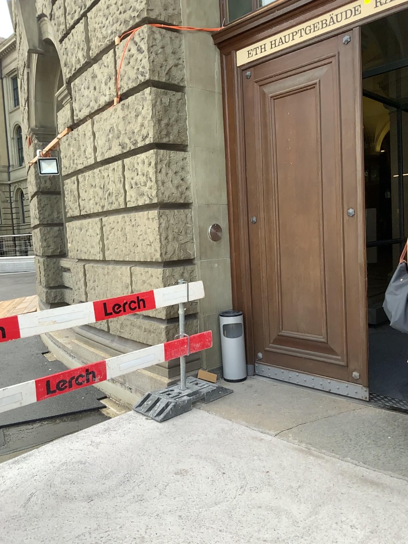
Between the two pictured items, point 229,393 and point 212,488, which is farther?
point 229,393

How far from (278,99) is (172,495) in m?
3.10

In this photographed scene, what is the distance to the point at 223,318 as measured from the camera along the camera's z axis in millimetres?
4145

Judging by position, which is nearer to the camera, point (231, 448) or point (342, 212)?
point (231, 448)

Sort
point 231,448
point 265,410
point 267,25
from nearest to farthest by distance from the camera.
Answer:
point 231,448, point 265,410, point 267,25

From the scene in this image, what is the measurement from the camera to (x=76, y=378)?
3.17m

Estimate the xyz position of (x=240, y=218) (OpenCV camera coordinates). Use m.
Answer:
(0.33, -0.48, 4.21)

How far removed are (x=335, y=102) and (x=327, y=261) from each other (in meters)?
1.23

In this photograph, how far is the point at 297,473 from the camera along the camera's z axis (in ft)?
8.49

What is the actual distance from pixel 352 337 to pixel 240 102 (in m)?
2.28

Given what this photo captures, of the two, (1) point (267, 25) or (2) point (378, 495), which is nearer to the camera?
(2) point (378, 495)

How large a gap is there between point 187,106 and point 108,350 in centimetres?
258

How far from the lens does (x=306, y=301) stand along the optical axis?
3840 mm

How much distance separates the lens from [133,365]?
3.47 metres

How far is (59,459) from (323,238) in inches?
99.3

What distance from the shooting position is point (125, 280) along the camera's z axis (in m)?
4.52

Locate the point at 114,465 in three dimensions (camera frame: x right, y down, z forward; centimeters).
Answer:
(-56, 122, 284)

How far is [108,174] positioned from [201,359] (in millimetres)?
2077

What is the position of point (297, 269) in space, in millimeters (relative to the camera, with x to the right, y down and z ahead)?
(791, -4, 3875)

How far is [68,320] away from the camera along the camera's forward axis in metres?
3.10

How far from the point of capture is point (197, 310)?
4.23 m

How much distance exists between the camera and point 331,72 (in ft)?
11.4

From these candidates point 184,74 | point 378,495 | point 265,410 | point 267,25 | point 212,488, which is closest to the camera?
point 378,495
